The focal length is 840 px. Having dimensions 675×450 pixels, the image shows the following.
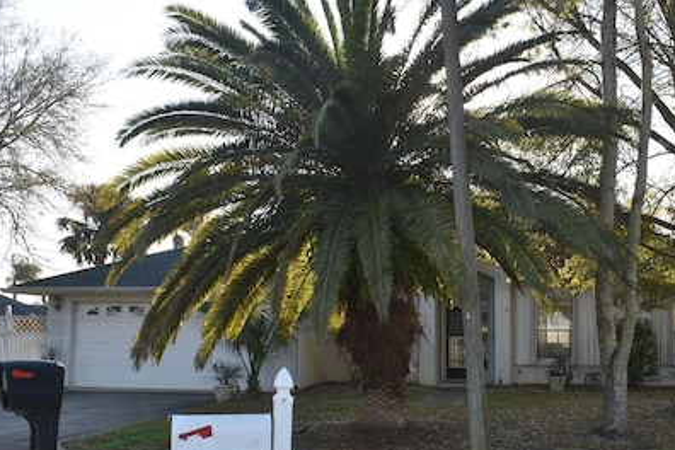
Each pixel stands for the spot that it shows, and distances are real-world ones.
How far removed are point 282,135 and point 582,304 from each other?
1137 centimetres

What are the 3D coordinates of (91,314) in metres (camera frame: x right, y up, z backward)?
(-5.85, -2.15, -20.54)

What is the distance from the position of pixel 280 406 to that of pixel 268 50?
22.1 feet

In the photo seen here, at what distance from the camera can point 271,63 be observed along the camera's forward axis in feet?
33.0

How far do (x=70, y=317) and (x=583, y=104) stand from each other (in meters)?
14.5

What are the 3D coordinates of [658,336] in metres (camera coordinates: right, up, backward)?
(7.68, -2.66, -19.47)

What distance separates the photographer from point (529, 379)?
19.8 metres

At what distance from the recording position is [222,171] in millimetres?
10825

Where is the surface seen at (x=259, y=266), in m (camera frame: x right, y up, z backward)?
(-1.03, -0.56, -11.40)

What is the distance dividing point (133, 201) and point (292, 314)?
2747 millimetres

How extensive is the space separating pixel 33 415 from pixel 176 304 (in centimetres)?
280

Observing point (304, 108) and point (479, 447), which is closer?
point (479, 447)

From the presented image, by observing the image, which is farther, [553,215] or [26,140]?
[26,140]

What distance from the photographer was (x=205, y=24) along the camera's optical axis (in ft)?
35.9

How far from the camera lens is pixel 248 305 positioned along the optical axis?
12.0 meters

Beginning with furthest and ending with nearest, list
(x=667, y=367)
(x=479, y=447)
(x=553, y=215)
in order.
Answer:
(x=667, y=367)
(x=553, y=215)
(x=479, y=447)

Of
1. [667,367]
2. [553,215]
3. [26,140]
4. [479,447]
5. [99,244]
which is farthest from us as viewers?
[26,140]

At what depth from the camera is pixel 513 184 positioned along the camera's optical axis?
8.90 m

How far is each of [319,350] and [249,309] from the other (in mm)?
9107

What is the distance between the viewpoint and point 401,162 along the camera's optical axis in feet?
35.0

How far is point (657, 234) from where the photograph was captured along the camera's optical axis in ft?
45.8

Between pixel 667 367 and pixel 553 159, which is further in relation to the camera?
pixel 667 367

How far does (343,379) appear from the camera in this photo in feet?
72.4
